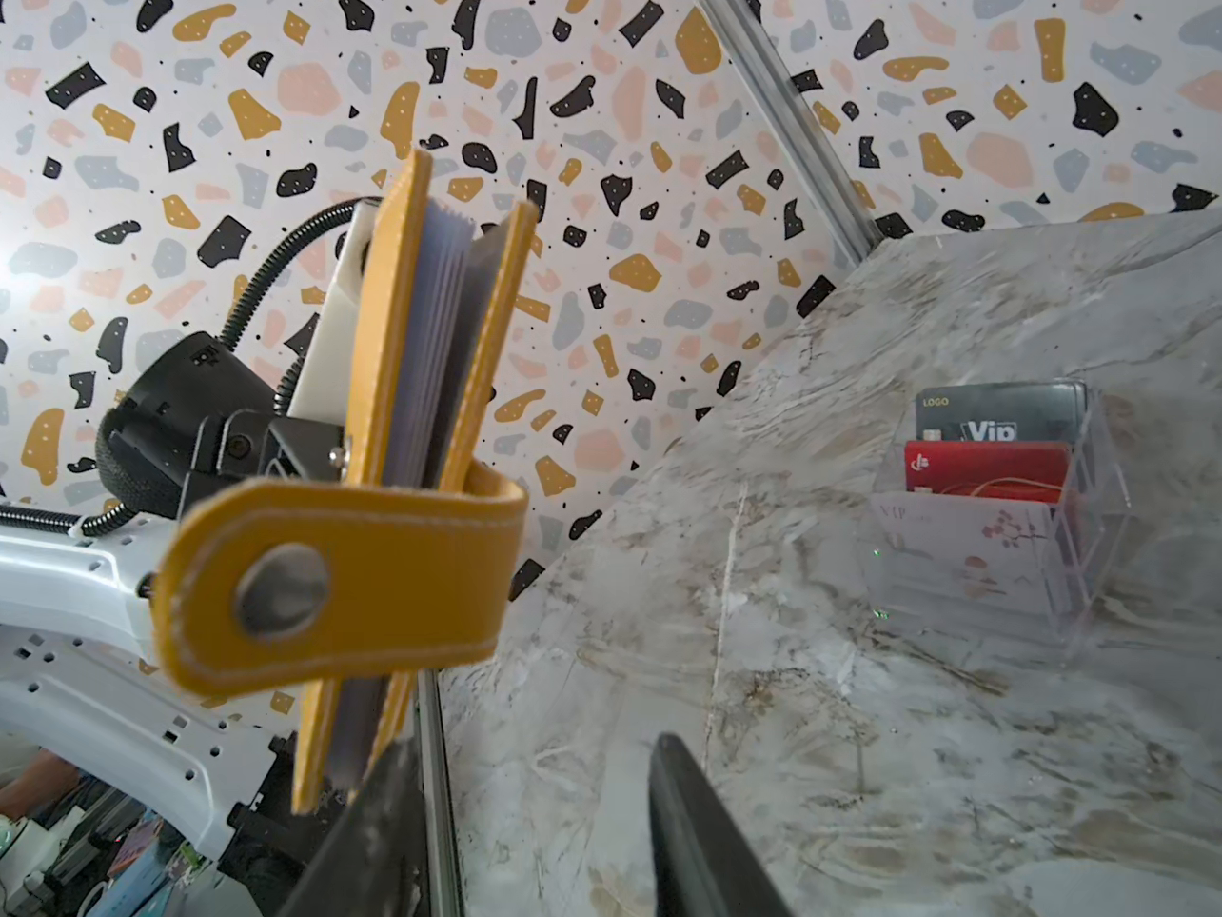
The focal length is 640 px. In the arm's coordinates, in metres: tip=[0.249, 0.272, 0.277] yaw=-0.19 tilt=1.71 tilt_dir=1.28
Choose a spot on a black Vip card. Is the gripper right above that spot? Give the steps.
Black Vip card: at (1006, 411)
Where the gripper would land: (526, 768)
Error right in the image ≈ 0.198 m
Error up in the image ≈ 0.263 m
Image right, in the arm's axes = (cos(yaw), sin(yaw)) = (cos(-0.19), sin(-0.19)) = (0.982, -0.189)
Image up, in the arm's axes = (-sin(yaw), cos(yaw)) = (0.189, 0.982)
Move = error right × image right + error up × image up = 0.198 × (0.982, -0.189) + 0.263 × (0.189, 0.982) = (0.244, 0.221) m
Goal = tip + move = (0.249, 0.272) + (0.244, 0.221) = (0.493, 0.493) m
Distance to move = √(0.244² + 0.221²) = 0.329 m
Lined up (within 0.02 m)? 0.329 ≥ 0.02, so no
